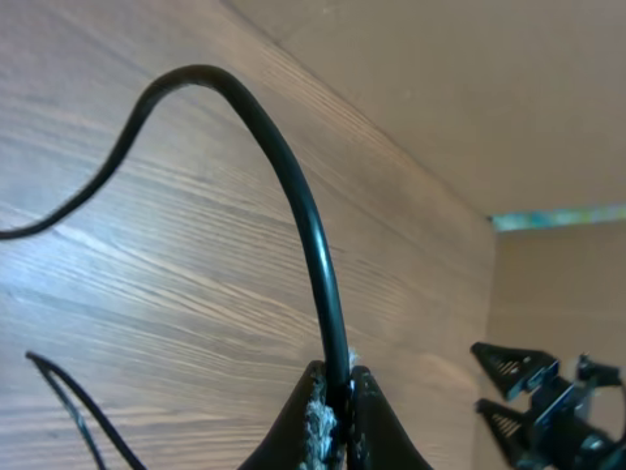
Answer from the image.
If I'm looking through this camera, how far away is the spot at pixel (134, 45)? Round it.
53 centimeters.
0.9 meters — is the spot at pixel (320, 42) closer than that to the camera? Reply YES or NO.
YES.
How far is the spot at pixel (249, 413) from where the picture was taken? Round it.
58 centimeters.
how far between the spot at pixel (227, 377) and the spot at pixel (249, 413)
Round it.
6 centimeters.
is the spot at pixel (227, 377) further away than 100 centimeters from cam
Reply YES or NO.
NO.
